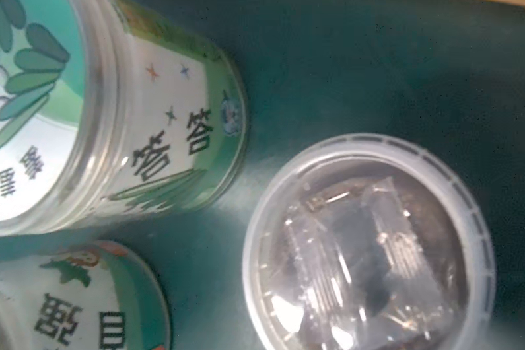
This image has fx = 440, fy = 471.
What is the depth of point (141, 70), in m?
0.14
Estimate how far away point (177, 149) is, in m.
0.16
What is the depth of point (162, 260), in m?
0.22
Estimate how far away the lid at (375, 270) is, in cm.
12.1
